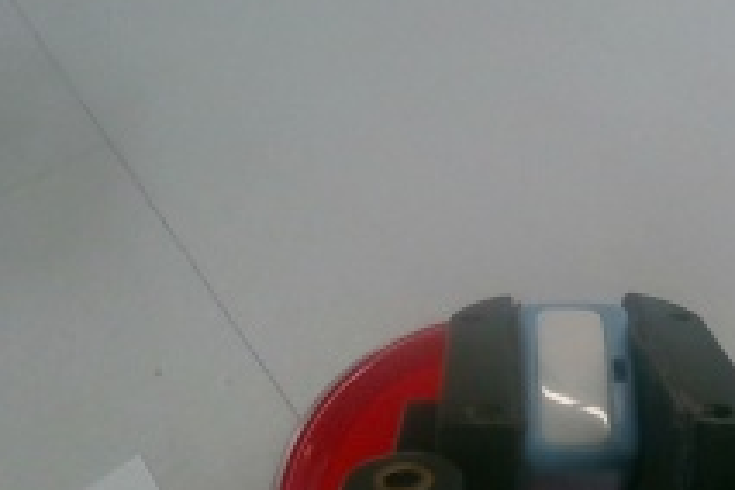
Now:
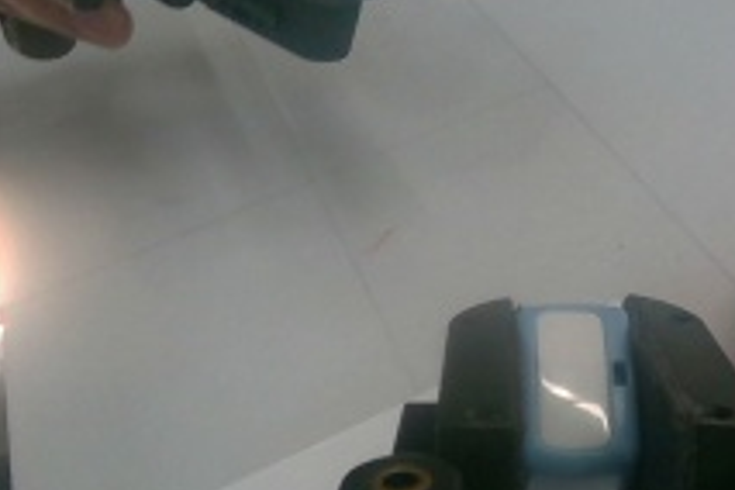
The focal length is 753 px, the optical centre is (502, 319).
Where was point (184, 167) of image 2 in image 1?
out of view
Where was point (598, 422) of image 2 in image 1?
moved
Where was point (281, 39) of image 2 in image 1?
moved
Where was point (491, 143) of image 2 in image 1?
[18, 232]
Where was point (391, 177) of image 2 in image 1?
out of view
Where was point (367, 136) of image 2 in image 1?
out of view
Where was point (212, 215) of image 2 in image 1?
out of view
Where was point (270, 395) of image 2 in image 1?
out of view
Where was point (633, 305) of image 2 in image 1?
on the gripper
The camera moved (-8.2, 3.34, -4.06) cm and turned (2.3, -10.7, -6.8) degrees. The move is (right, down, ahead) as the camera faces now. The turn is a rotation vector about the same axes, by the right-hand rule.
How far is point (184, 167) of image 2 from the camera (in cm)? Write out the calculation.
In image 1: out of view, so can't triangulate
Depth by eye ≈ 27.0 cm
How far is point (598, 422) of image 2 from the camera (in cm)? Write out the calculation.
In image 1: it moved, so can't triangulate
Depth by eye ≈ 8.8 cm
